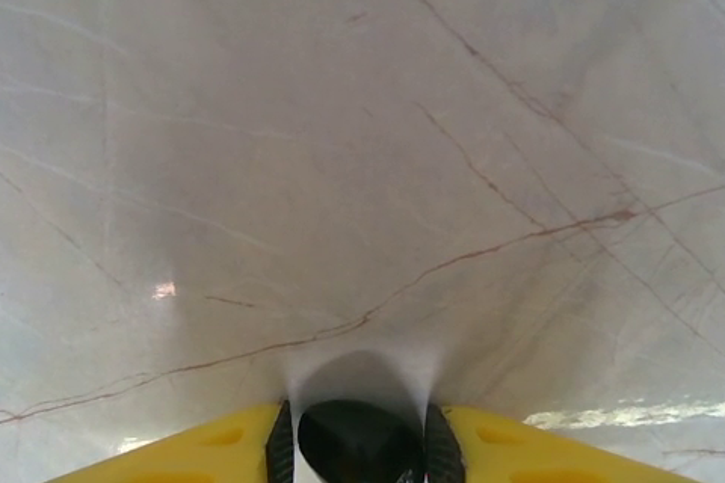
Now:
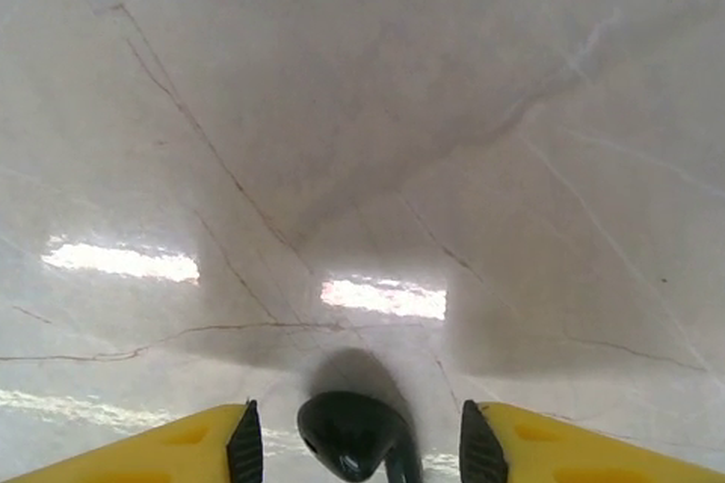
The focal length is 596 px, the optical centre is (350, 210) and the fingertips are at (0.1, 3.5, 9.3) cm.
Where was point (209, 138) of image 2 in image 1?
out of view
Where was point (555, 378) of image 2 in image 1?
out of view
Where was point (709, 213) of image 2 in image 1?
out of view
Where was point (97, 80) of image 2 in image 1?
out of view
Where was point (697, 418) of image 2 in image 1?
out of view
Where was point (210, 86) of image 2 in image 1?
out of view
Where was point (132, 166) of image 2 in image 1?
[322, 62]
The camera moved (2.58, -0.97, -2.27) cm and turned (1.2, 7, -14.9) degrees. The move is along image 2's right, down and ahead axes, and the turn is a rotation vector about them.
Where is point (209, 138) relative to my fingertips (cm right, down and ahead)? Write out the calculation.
Same point in image 1: out of view, so can't triangulate
Depth by eye ≈ 8.6 cm
Right of the camera = (x - centre x) * depth / focal length = (209 - 350) * 8.6 / 596 = -2.0 cm
Down from the camera = (y - centre y) * depth / focal length = (138 - 210) * 8.6 / 596 = -1.0 cm
From the fingertips = (right, down, depth) - fingertips = (-2.0, -1.0, 8.6) - (0.1, 3.5, 9.3) = (-2.1, -4.5, -0.7) cm
Would the fingertips close on that exact spot? no
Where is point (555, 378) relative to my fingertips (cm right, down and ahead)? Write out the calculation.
Same point in image 1: out of view, so can't triangulate
Depth by eye ≈ 10.1 cm
Right of the camera = (x - centre x) * depth / focal length = (555 - 350) * 10.1 / 596 = 3.5 cm
Down from the camera = (y - centre y) * depth / focal length = (378 - 210) * 10.1 / 596 = 2.8 cm
From the fingertips = (right, down, depth) - fingertips = (3.5, 2.8, 10.1) - (0.1, 3.5, 9.3) = (3.4, -0.7, 0.8) cm
Would the fingertips close on that exact spot? maybe
